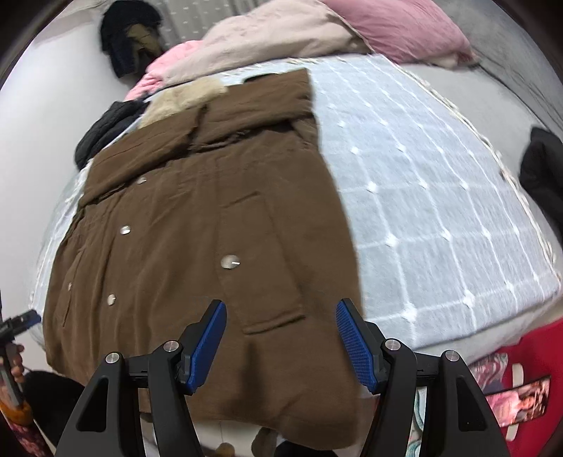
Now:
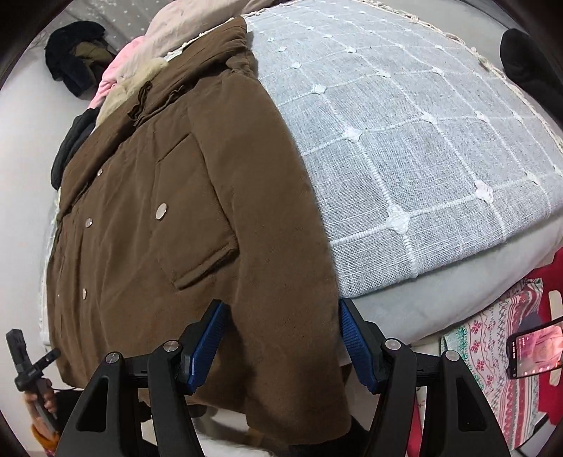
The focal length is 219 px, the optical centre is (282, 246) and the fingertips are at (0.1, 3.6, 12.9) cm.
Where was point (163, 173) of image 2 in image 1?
[230, 221]
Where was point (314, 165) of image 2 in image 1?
[360, 259]
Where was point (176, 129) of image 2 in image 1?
[245, 179]
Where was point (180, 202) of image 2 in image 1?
[253, 261]
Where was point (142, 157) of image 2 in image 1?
[202, 192]
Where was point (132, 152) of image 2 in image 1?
[189, 180]
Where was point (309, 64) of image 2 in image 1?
[366, 153]
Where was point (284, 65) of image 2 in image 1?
[345, 146]
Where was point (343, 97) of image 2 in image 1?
[390, 202]
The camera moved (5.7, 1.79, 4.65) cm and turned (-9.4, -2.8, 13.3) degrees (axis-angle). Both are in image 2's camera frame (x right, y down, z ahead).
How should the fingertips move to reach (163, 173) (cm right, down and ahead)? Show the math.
In image 1: (230, 221)
Lens distortion: too large to triangulate
Depth by eye ≈ 16.7 cm
Right of the camera ≈ -10.6 cm
Down from the camera ≈ -6.6 cm
From the fingertips = (right, down, depth) - fingertips = (-10.6, -6.6, 16.7) - (0.1, 3.6, 12.9) = (-10.7, -10.2, 3.8) cm
If I closed now, would that point be between the fingertips? no
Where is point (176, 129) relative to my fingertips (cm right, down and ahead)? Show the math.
In image 1: (245, 179)
Lens distortion: too large to triangulate
Depth by eye ≈ 18.6 cm
Right of the camera ≈ -11.1 cm
Down from the camera ≈ -12.4 cm
From the fingertips = (right, down, depth) - fingertips = (-11.1, -12.4, 18.6) - (0.1, 3.6, 12.9) = (-11.2, -16.0, 5.7) cm
If I closed now, would that point be between the fingertips? no
